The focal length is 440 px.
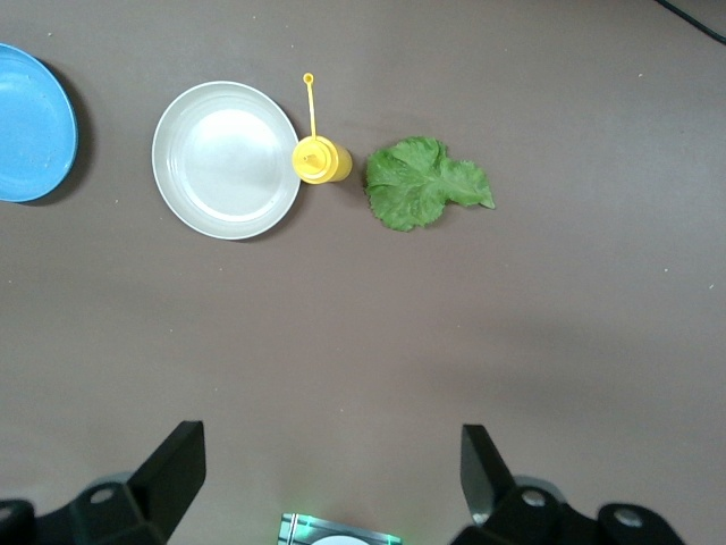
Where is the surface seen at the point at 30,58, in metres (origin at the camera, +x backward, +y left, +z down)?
(-0.554, 0.427, -0.274)

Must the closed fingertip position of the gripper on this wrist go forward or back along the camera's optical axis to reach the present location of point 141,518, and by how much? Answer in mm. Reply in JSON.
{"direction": "back", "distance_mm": 61}

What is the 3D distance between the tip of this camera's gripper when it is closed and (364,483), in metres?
0.575

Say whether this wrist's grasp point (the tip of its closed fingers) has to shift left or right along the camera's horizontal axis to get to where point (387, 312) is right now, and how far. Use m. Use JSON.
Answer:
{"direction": "right", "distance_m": 0.041}

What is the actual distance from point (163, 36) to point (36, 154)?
23.8 centimetres

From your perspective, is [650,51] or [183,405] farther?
[183,405]

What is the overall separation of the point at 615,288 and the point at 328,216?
40.0 centimetres

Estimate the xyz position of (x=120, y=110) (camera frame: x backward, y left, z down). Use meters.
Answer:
(-0.584, 0.328, -0.219)

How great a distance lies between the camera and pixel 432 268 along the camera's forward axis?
601mm

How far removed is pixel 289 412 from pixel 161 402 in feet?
0.657

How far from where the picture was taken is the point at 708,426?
2.033 ft

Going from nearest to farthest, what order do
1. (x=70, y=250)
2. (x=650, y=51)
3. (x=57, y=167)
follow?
(x=650, y=51) → (x=57, y=167) → (x=70, y=250)

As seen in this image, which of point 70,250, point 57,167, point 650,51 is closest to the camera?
point 650,51

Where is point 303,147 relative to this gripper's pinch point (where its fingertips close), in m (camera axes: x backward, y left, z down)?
(-0.267, 0.050, -0.185)

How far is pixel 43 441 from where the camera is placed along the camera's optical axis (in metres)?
0.699

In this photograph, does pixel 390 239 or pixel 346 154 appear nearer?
pixel 346 154

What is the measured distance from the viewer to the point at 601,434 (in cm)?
63.3

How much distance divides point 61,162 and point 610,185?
2.388 feet

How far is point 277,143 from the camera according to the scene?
0.573m

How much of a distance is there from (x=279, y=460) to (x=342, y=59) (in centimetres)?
58.3

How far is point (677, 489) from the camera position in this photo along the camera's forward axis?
0.642 m

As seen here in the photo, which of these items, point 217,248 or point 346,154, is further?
point 217,248

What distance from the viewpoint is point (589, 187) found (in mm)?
565

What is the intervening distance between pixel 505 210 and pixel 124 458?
69.4 centimetres

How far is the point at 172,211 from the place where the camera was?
23.98 inches

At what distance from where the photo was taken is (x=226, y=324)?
638 millimetres

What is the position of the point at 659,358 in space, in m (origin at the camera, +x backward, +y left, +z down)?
(-0.604, -0.408, 0.117)
